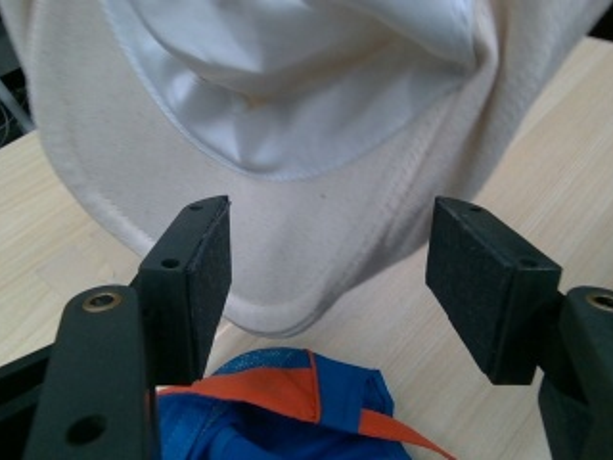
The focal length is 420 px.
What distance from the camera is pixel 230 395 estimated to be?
19.2cm

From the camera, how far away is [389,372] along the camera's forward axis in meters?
0.242

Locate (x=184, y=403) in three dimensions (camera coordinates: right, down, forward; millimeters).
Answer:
(-60, 86, 205)

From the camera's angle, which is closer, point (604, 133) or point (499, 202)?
point (499, 202)

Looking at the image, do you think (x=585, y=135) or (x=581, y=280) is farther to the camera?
(x=585, y=135)

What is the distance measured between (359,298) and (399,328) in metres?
0.033

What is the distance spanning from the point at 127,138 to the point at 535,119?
0.336m

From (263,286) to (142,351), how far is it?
111mm

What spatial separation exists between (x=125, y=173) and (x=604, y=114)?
0.385 metres

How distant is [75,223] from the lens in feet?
1.159

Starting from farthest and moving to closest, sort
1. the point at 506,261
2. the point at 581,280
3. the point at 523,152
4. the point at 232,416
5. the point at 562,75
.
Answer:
the point at 562,75, the point at 523,152, the point at 581,280, the point at 232,416, the point at 506,261

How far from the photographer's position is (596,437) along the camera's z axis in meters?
0.057

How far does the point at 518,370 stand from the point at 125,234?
16.6 cm

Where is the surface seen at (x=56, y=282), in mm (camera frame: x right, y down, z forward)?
(-150, 32, 245)

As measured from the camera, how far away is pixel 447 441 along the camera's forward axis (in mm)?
216

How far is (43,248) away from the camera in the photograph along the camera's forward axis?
339 millimetres

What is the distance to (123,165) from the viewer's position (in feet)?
0.610

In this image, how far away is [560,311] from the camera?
3.01 inches

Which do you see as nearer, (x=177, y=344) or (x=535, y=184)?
(x=177, y=344)

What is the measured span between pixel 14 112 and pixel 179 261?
1.706 metres

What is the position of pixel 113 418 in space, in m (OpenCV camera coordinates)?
(-0.023, 0.023, 0.049)

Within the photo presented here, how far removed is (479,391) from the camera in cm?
22.9

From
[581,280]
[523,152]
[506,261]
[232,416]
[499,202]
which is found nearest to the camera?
[506,261]
